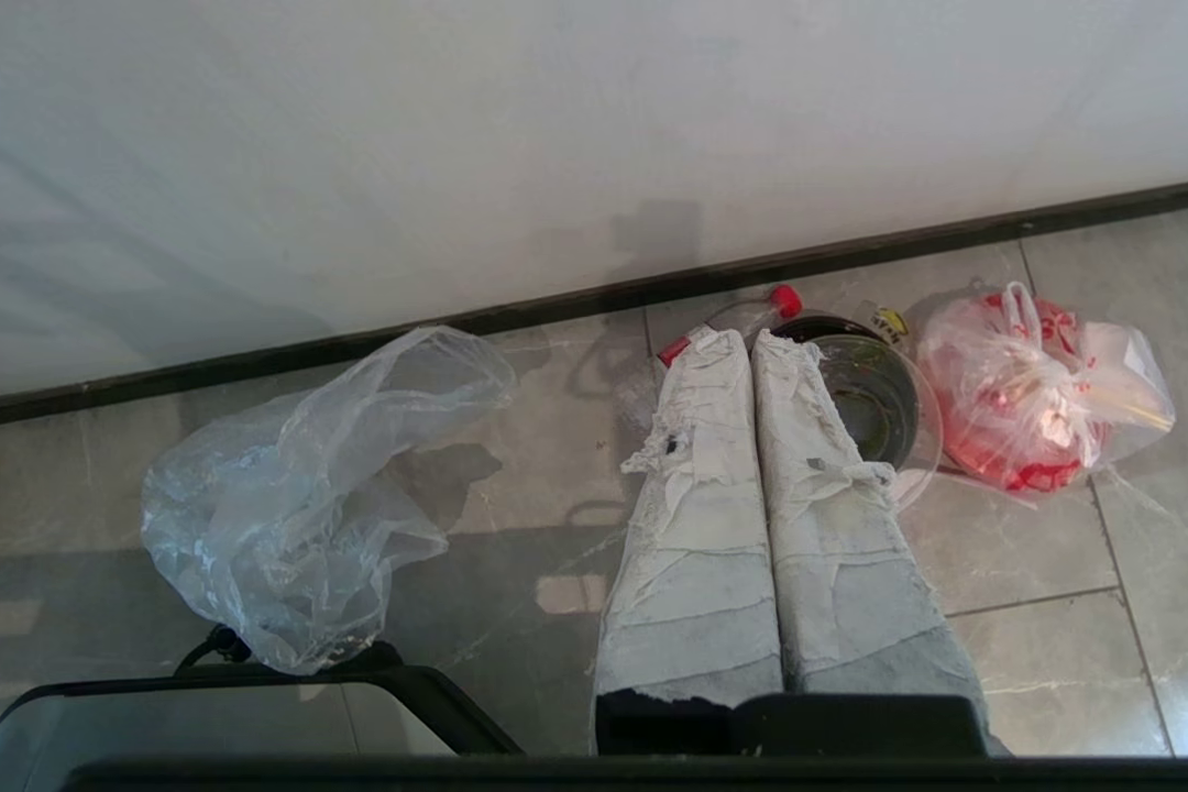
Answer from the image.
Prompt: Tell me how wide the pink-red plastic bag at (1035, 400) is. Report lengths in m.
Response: 0.19 m

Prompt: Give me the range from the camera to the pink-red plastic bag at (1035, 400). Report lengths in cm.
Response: 61 cm

